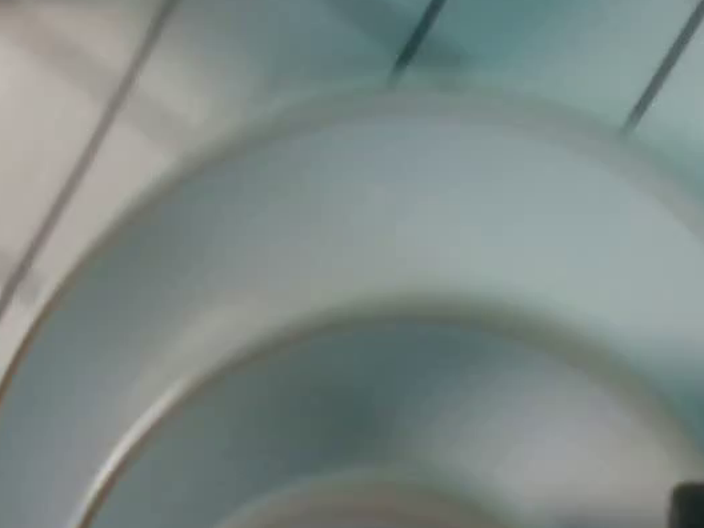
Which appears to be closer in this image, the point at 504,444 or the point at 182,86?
the point at 504,444

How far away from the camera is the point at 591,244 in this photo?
0.783ft

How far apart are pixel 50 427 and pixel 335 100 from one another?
0.088 metres

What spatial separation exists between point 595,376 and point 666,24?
0.074 m

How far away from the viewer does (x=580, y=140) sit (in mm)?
247

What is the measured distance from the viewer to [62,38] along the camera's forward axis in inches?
10.64

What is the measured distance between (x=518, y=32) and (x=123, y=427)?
115 millimetres

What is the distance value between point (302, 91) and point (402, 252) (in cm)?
4.3

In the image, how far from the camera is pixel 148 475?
25.9 centimetres

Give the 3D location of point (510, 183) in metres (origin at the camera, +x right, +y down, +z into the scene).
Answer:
(0.032, -0.017, 0.245)

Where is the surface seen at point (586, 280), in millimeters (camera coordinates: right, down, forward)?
(46, 3, 237)

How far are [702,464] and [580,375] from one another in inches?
1.18

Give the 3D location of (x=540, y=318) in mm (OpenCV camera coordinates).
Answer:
(37, 11, 238)

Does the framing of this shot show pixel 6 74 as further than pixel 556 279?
Yes

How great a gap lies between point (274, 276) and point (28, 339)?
56mm

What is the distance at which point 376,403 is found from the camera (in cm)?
25.0

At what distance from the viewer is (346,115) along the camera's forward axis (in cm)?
25.6

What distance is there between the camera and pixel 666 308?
0.761 feet

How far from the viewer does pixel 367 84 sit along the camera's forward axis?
0.841 feet

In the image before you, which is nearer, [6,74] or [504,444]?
[504,444]

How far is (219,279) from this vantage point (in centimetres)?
25.1
